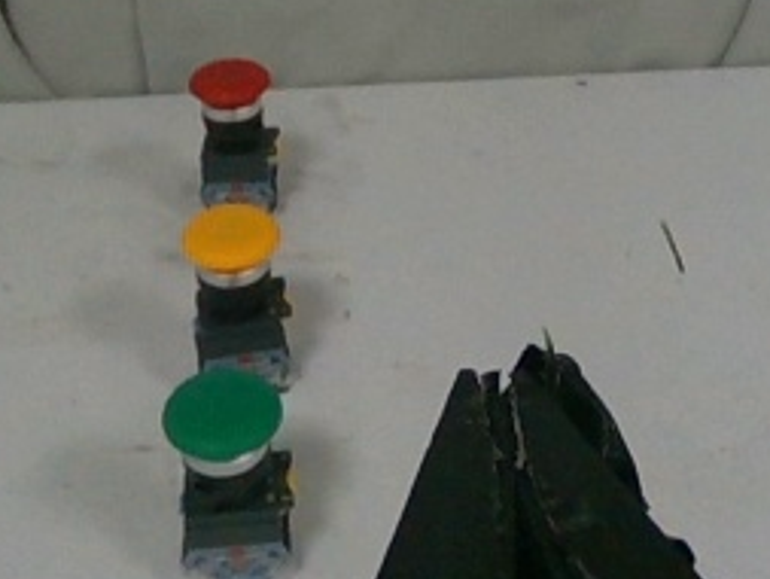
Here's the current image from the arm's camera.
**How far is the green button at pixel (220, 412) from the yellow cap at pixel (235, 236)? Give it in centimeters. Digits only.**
9.0

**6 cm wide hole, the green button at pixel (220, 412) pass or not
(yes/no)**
yes

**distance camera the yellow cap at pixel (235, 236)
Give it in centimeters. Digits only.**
46.4

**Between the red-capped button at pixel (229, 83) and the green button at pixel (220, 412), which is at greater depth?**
red-capped button

